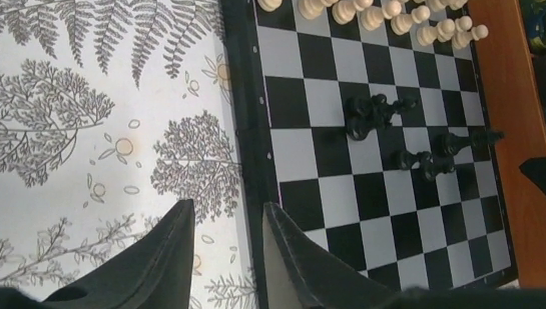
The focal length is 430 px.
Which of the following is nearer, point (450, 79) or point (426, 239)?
point (426, 239)

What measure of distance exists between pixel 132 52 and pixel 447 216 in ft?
0.894

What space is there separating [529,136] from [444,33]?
14.6 centimetres

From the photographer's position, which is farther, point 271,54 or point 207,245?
point 271,54

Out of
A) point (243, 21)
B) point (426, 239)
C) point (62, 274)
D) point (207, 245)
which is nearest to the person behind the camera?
point (62, 274)

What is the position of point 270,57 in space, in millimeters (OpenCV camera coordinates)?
(-2, -60, 267)

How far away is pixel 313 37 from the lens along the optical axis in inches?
11.58

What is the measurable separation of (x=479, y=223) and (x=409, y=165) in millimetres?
111

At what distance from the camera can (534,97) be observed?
422 millimetres

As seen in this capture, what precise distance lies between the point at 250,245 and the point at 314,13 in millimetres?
156

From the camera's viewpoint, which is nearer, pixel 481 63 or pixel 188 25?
pixel 188 25

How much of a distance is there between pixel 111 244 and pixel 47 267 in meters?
0.031

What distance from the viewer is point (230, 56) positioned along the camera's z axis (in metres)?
0.265

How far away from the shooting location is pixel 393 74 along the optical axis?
1.127 ft

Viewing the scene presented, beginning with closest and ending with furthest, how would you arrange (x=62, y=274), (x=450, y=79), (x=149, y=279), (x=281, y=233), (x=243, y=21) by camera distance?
1. (x=149, y=279)
2. (x=281, y=233)
3. (x=62, y=274)
4. (x=243, y=21)
5. (x=450, y=79)

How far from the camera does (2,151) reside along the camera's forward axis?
0.182m

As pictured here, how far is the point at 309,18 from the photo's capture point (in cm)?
29.2

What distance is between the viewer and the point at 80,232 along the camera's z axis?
0.647 ft

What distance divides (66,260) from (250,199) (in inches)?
4.20

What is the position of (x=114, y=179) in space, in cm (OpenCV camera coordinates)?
(-8.0, 1.3, 21.1)

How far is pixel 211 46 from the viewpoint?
0.261 metres

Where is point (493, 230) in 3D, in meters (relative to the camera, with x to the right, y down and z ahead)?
(0.195, 0.068, 0.398)

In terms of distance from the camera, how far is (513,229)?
44.3 cm
